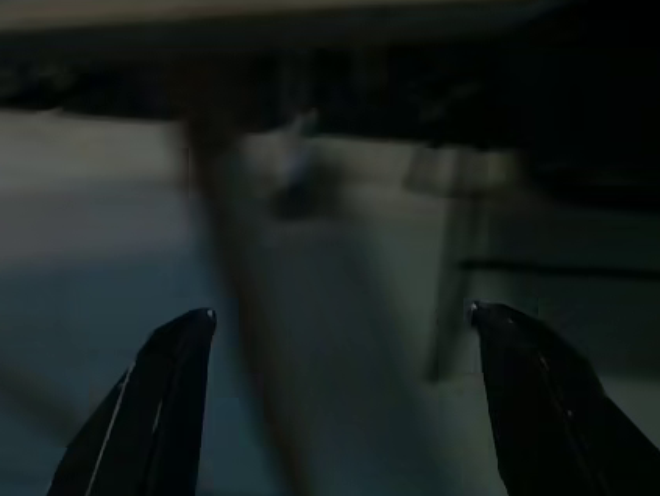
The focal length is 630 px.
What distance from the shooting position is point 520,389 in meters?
0.095

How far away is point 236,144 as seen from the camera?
310 mm

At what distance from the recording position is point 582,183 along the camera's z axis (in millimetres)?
800

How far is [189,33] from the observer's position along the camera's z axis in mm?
189

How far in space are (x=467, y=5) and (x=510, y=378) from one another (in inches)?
5.85

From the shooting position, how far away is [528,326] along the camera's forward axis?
0.099m

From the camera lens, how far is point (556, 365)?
0.295 ft

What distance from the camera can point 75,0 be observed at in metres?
0.190

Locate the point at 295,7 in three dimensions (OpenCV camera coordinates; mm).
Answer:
(-11, -78, 200)

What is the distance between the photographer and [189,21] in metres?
0.189

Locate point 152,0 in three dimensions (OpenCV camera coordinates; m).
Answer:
(-0.057, -0.079, 0.195)

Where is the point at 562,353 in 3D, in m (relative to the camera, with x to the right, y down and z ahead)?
(0.032, 0.015, 0.092)

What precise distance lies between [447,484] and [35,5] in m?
0.784

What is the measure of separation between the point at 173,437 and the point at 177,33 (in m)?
0.142

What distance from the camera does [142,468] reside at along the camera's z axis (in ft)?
0.238

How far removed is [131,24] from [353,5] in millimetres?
71

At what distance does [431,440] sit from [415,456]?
0.032 metres
